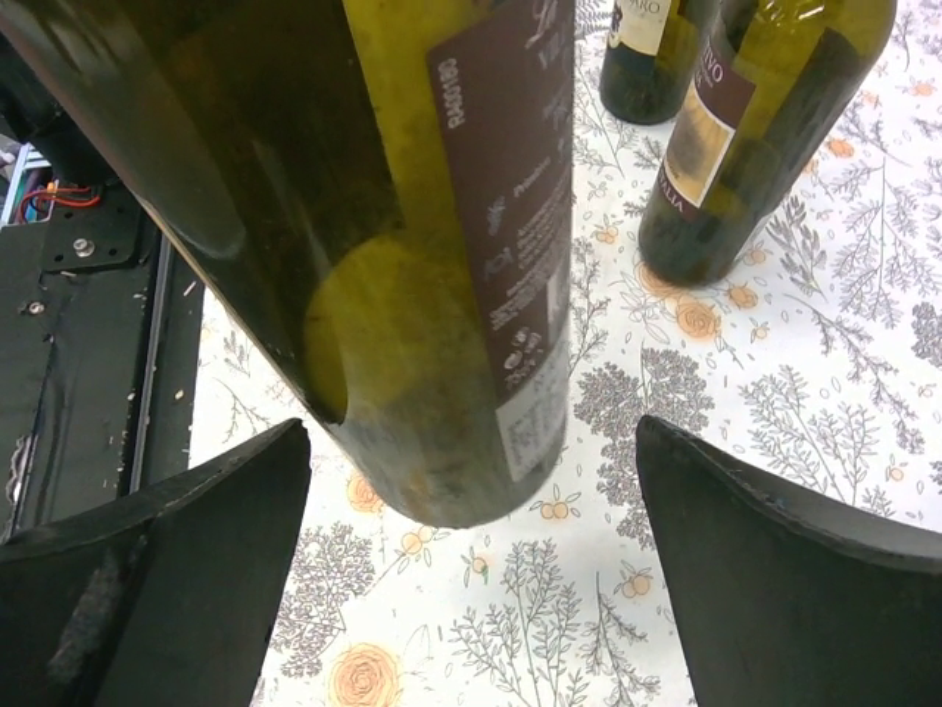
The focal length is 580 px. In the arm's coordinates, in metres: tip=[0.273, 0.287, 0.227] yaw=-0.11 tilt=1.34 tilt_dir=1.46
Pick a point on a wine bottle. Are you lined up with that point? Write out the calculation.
Wine bottle: at (655, 37)
Going straight down, the gripper lands at: (475, 557)
Gap right in the picture ≈ 0.128 m
Gap up in the picture ≈ 0.336 m
Picture right, in the arm's axes = (cos(yaw), sin(yaw)) = (cos(-0.11), sin(-0.11)) = (0.994, -0.110)
Picture up, in the arm's axes = (-sin(yaw), cos(yaw)) = (0.110, 0.994)
Move = gap right × picture right + gap up × picture up = 0.128 × (0.994, -0.110) + 0.336 × (0.110, 0.994) = (0.164, 0.320) m
Goal = tip + move = (0.273, 0.287) + (0.164, 0.320) = (0.437, 0.607) m
Length of the move = √(0.164² + 0.320²) = 0.360 m
Lined up (within 0.02 m)? 0.360 ≥ 0.02, so no
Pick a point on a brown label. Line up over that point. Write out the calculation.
Brown label: at (717, 99)
Going straight down, the gripper lands at: (475, 557)
Gap right in the picture ≈ 0.119 m
Gap up in the picture ≈ 0.189 m
Picture right, in the arm's axes = (cos(yaw), sin(yaw)) = (cos(-0.11), sin(-0.11)) = (0.994, -0.110)
Picture up, in the arm's axes = (-sin(yaw), cos(yaw)) = (0.110, 0.994)
Move = gap right × picture right + gap up × picture up = 0.119 × (0.994, -0.110) + 0.189 × (0.110, 0.994) = (0.139, 0.175) m
Goal = tip + move = (0.273, 0.287) + (0.139, 0.175) = (0.412, 0.462) m
Length of the move = √(0.139² + 0.175²) = 0.223 m
Lined up to begin with (within 0.02 m)? 0.223 ≥ 0.02, so no
